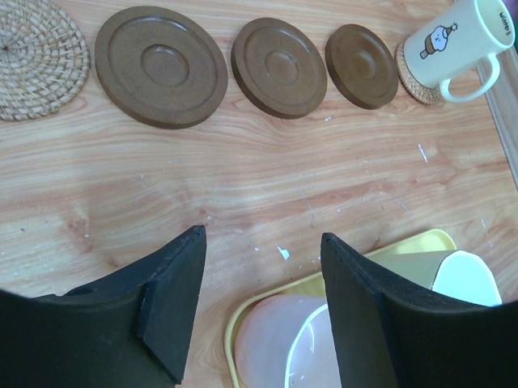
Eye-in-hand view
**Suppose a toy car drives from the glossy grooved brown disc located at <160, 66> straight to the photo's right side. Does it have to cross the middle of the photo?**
Yes.

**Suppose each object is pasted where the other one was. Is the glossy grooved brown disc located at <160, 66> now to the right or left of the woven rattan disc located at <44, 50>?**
Left.

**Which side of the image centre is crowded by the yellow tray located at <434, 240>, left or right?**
Right.

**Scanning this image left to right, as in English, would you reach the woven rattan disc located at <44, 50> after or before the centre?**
Before.

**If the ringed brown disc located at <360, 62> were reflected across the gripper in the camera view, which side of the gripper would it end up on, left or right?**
Left.

